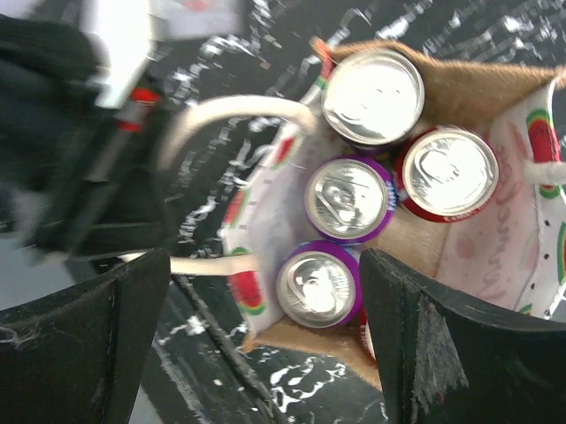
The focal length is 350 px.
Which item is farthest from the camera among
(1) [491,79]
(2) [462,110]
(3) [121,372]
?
(2) [462,110]

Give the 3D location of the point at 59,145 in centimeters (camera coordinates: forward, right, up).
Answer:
(14.5, -9.5, 3.0)

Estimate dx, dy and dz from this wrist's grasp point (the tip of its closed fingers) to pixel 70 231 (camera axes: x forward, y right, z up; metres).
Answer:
(0.015, -0.093, 0.009)

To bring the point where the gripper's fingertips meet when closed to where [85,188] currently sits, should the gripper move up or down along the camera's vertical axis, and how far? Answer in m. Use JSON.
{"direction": "up", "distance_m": 0.029}

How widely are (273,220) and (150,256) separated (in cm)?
14.2

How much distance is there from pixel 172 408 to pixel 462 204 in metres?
0.398

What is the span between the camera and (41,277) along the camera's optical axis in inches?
18.89

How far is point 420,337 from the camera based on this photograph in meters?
0.088

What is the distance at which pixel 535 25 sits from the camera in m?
0.299

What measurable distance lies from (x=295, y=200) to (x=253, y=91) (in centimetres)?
16.9

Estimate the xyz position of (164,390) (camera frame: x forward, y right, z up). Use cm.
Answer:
(42.0, -14.4, -21.4)

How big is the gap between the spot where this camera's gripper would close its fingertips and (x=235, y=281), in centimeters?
8.6

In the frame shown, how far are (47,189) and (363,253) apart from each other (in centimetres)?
14.1

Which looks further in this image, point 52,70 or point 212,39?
point 212,39

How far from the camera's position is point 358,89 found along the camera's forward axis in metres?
0.200

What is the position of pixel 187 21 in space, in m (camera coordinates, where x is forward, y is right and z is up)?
(0.401, -0.111, 0.226)

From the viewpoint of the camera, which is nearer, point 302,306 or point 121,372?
point 121,372

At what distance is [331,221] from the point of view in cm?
23.9

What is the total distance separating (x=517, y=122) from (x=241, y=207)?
17.6 cm

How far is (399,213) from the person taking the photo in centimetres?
33.5

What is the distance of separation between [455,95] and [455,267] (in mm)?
165

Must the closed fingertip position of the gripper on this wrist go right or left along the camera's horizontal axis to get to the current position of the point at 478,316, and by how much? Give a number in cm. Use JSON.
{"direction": "right", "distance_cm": 5.0}

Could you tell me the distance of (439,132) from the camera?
0.719 ft

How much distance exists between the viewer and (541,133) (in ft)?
0.585

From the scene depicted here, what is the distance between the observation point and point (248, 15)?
14.89 inches

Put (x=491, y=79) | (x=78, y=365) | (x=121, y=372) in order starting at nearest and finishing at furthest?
(x=78, y=365), (x=121, y=372), (x=491, y=79)

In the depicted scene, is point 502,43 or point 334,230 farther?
point 502,43
